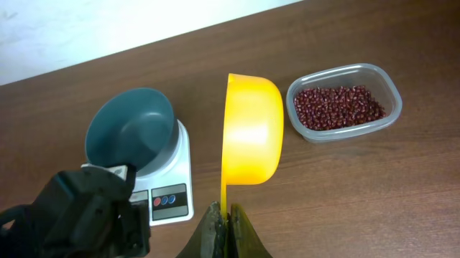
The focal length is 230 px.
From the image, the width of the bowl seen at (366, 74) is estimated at 0.163 m.
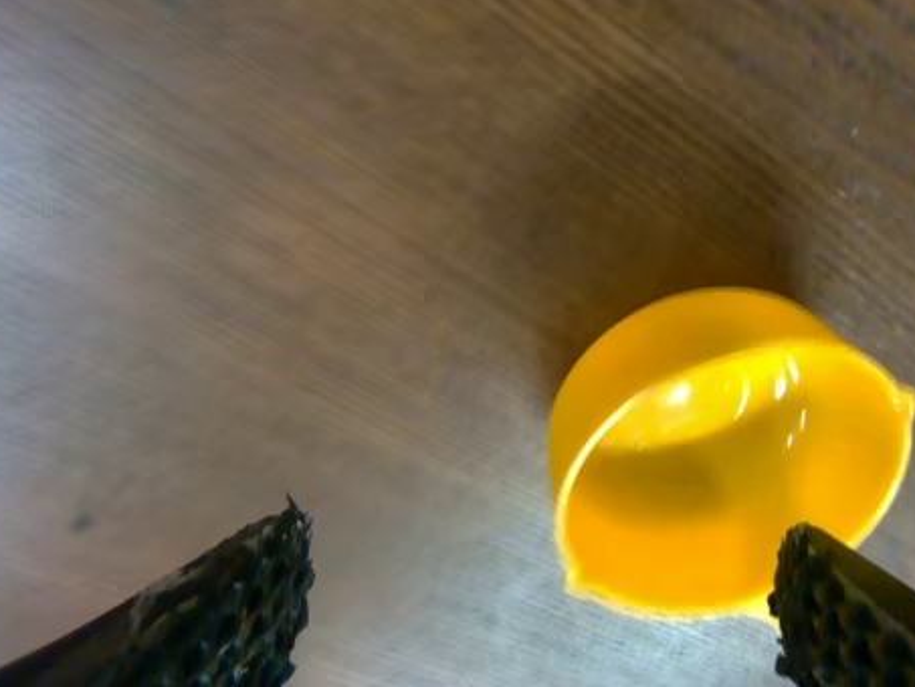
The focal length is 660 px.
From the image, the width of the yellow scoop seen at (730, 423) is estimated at 0.065 m.
